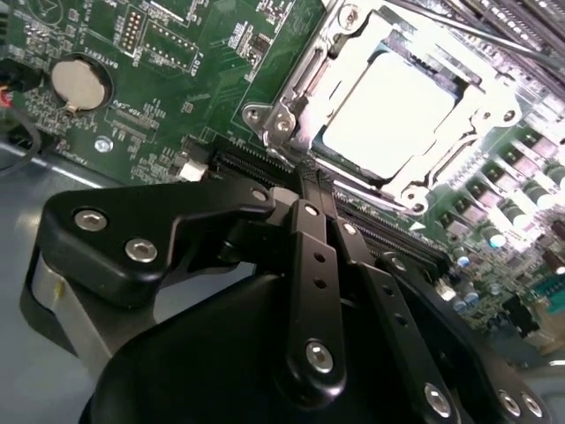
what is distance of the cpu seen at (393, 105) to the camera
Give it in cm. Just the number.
13.8
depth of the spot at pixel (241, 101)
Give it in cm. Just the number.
14.6
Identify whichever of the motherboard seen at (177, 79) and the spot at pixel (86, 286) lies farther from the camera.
motherboard seen at (177, 79)
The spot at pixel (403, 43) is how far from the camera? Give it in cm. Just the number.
12.9
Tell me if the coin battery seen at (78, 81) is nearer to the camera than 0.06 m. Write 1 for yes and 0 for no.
0
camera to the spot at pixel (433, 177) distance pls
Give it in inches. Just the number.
6.4
